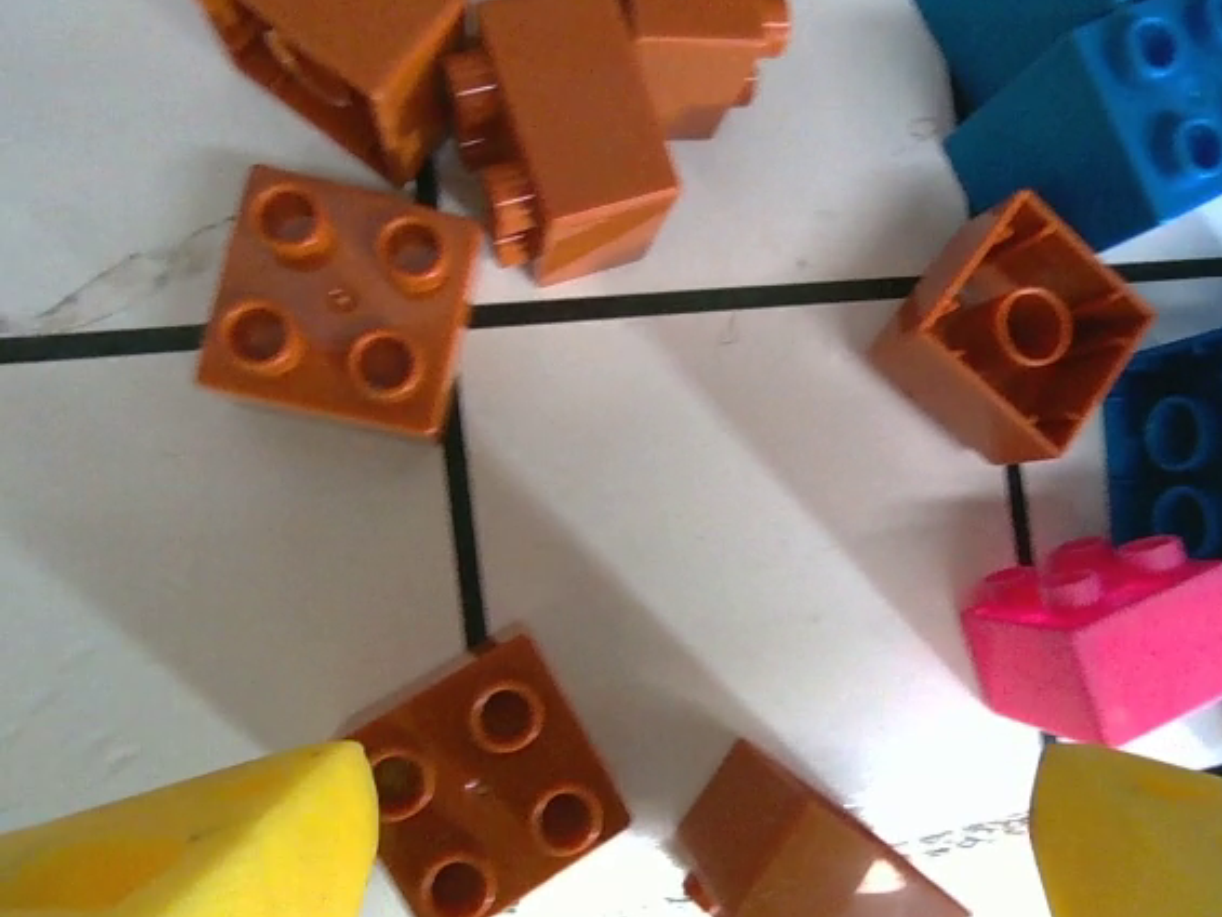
<question>To put the pink brick near (1104, 645) on the opposite side of the orange-brown brick near (492, 781) in the camera's view, should it be moved left or right?</question>
<answer>left</answer>
<question>Suppose two grippers wait at opposite side edges of the image. Which one, left or right, has the longer reach to the orange-brown lego near (338, 314)?</question>
<answer>right</answer>
<question>Which of the image's two halves, left or right, should you print if you want the pink brick near (1104, 645) out of the print?</question>
<answer>left</answer>
